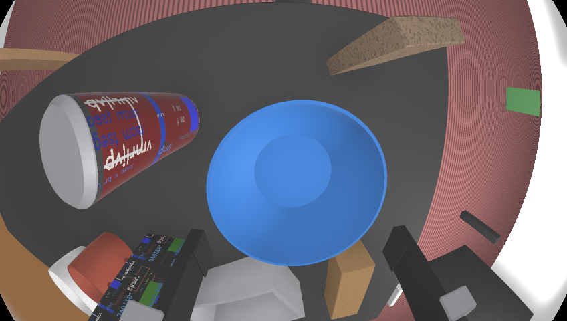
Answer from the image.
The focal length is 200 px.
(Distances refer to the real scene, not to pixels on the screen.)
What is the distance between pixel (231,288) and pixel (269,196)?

12 cm

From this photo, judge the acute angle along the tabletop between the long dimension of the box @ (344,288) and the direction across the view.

86°

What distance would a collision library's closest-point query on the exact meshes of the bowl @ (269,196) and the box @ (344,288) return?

5 cm

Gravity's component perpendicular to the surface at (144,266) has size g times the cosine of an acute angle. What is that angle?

90°

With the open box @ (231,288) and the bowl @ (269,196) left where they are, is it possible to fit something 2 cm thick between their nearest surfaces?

yes

